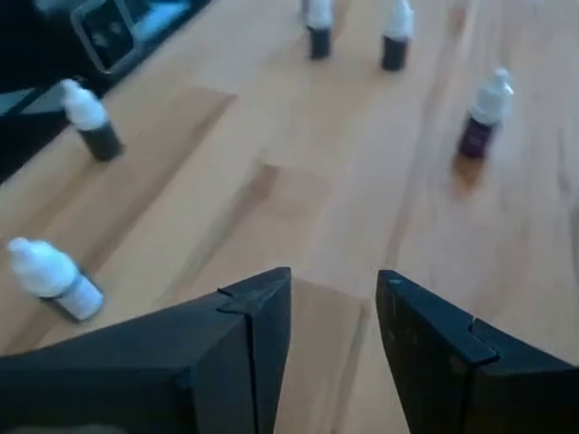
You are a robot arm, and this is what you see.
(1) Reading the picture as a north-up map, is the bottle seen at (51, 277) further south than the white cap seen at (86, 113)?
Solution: yes
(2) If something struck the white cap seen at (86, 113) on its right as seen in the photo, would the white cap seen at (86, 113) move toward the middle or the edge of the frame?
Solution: the edge
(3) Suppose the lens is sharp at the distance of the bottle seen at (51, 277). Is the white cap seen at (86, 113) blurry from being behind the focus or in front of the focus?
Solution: behind the focus
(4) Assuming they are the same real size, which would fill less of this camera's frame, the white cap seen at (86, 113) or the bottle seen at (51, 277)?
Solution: the white cap
